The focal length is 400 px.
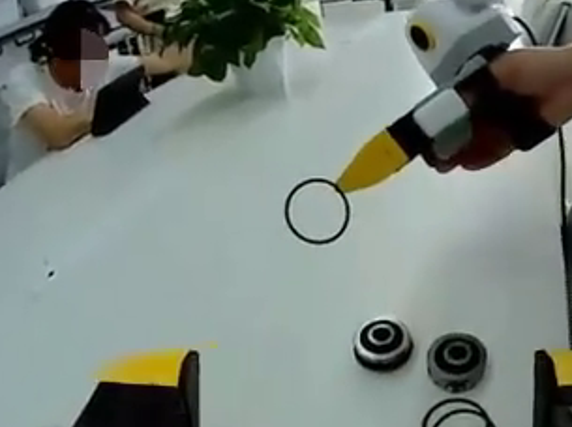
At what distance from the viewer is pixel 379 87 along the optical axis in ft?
2.563

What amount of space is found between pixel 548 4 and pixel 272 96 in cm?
70.0

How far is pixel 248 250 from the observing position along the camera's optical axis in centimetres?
43.1

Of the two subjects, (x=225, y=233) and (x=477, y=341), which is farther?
(x=225, y=233)

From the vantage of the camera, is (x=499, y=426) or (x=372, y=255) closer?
(x=499, y=426)

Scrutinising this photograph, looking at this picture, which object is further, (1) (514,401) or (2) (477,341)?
(2) (477,341)

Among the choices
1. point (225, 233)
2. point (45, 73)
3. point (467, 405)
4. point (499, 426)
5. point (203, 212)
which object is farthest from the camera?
point (45, 73)

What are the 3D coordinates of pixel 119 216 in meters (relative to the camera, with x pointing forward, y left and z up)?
(0.574, 0.260, -0.009)

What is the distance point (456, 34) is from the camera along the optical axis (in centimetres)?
23.7

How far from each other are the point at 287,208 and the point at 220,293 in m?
0.143

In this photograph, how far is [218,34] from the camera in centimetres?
80.9

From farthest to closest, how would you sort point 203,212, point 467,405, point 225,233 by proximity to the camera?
point 203,212 → point 225,233 → point 467,405

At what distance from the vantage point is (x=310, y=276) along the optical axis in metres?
0.374

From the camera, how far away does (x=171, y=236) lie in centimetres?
49.1

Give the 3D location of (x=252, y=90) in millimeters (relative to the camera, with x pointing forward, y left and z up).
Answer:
(916, 88, 289)

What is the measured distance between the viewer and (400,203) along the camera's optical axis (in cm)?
43.2

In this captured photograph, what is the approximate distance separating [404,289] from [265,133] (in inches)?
17.59

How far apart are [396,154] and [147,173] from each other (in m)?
0.549

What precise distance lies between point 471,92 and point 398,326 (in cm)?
17.6

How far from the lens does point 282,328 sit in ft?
1.077

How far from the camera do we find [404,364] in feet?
0.876

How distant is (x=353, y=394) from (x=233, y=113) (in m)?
0.701

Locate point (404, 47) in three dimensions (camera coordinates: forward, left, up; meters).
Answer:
(1.042, -0.331, 0.485)
